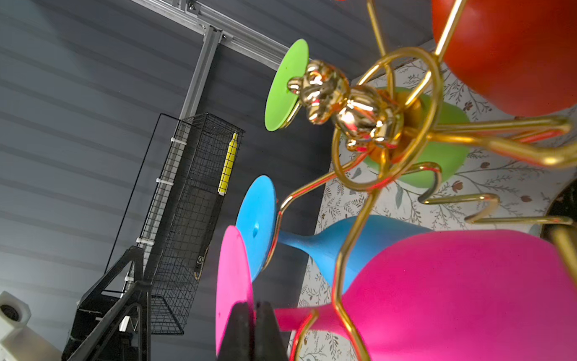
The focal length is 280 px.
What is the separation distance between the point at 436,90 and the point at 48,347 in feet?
1.09

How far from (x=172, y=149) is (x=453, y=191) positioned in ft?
1.72

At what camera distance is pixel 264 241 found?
18.7 cm

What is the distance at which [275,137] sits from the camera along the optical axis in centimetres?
73.3

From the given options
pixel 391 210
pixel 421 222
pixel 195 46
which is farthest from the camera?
pixel 195 46

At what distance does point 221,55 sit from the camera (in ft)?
2.19

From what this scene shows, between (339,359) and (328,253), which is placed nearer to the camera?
(328,253)

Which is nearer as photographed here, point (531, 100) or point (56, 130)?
point (531, 100)

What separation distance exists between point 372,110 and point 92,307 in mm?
334

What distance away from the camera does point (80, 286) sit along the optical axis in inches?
21.49

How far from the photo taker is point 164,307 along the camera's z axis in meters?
0.58

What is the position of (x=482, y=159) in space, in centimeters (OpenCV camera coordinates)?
(25.1, -2.8, 40.6)

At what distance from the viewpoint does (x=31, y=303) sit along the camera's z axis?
1.669ft

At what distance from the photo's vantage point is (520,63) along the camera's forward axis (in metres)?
0.20

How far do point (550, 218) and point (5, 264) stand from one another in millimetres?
821

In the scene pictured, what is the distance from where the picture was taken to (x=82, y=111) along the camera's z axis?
0.54 meters

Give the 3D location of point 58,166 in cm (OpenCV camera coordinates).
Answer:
(-47.2, -2.6, 52.2)

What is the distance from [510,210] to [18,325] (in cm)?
50.3

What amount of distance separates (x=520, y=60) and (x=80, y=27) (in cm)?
72.1

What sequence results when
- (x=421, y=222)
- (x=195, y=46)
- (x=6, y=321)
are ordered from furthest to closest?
(x=195, y=46)
(x=421, y=222)
(x=6, y=321)

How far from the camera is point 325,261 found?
23.0 cm

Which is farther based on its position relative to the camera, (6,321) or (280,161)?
(280,161)

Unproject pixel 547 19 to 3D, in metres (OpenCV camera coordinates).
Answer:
(0.151, -0.089, 0.180)
